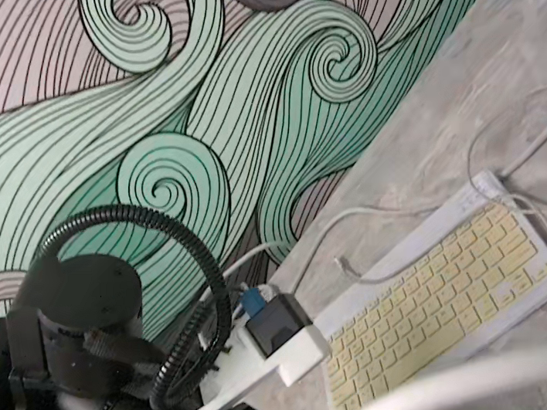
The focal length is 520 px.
**Question:** How far into the scene is pixel (545, 265), counting from the camera?
**Answer:** ~0.402 meters.

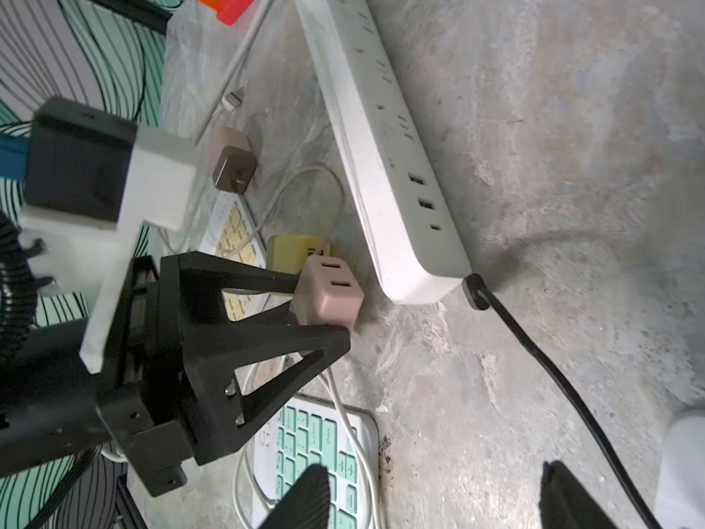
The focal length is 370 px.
**Question:** How far into the scene is the yellow adapter at (291, 253), counting from the camera?
**Answer:** ~0.268 meters.

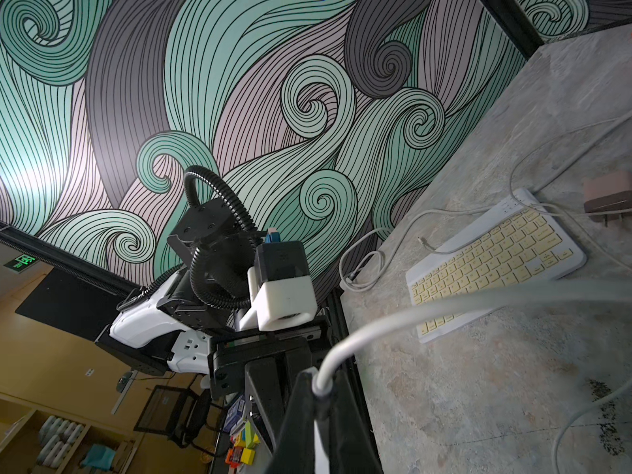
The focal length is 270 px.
**Question:** How far into the scene is pixel (535, 354), counting from the camera?
**Answer:** ~0.300 meters.

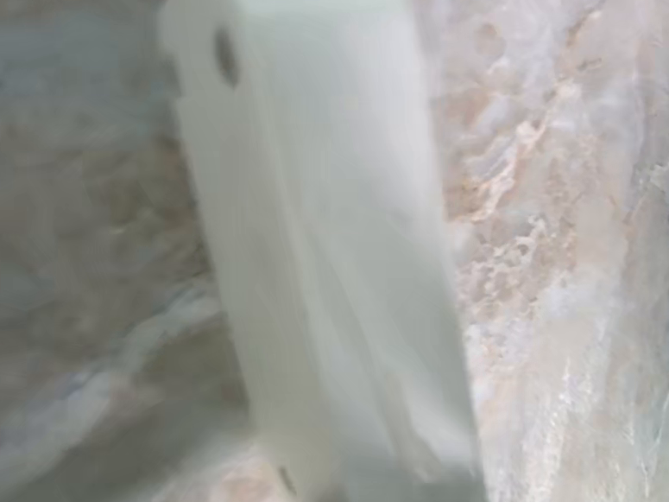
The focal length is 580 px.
**Question:** How far into the scene is pixel (1, 342), counting from the camera?
**Answer:** ~0.095 meters.

